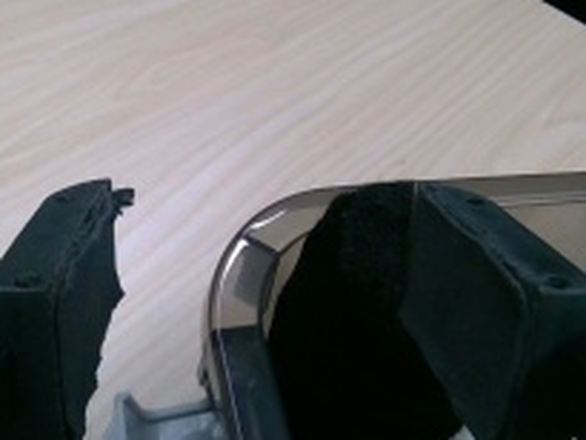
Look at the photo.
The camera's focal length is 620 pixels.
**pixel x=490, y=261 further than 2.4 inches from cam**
Yes

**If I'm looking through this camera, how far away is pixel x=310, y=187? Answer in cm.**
32.9 centimetres

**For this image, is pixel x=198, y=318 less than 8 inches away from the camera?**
No

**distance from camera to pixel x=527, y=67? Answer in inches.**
17.6 inches

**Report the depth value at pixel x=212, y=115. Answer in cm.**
34.4 centimetres

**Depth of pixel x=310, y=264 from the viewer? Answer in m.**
0.157 metres

